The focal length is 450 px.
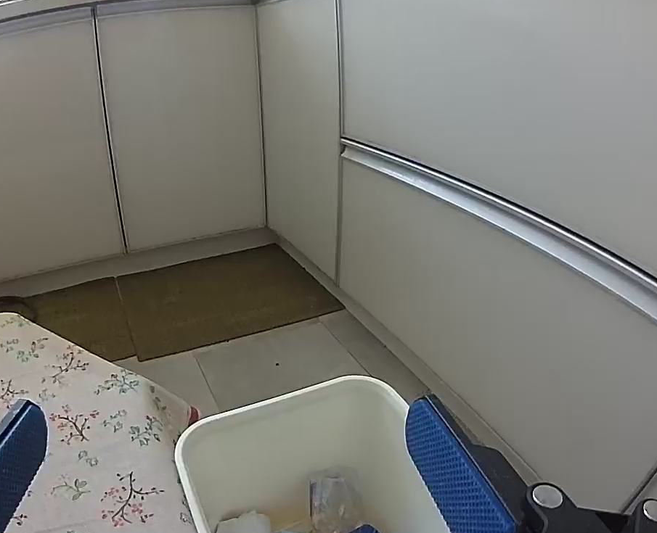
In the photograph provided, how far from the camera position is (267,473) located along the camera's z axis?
0.44 meters

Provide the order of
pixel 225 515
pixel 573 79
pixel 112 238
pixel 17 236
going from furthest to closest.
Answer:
1. pixel 112 238
2. pixel 17 236
3. pixel 225 515
4. pixel 573 79

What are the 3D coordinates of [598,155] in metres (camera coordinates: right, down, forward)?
(0.291, -0.114, 0.399)

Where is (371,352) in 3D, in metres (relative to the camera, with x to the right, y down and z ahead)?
(0.092, 0.177, 0.918)

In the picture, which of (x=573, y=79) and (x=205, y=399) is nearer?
(x=573, y=79)

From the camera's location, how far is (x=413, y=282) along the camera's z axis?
742 mm

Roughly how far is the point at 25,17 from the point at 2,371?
2.668 feet

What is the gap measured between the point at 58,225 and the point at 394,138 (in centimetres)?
82.4

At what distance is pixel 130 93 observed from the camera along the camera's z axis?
0.93 meters

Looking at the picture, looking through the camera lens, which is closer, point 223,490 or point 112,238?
point 223,490

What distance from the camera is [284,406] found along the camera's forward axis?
42.5 centimetres

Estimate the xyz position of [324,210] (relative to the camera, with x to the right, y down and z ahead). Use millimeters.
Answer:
(-6, -119, 958)

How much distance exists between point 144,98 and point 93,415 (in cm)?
82.6

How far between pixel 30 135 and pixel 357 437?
3.103 feet

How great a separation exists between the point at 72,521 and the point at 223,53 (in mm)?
1048

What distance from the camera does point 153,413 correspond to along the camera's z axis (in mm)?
403

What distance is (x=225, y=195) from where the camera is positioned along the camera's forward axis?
3.851 ft

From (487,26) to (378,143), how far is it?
0.999 ft

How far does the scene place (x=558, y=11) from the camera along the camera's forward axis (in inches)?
15.06

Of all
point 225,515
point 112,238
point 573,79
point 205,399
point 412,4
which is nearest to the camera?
point 573,79

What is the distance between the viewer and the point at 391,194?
0.74m

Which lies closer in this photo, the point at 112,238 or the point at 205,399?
the point at 205,399

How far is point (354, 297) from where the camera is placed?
36.50 inches
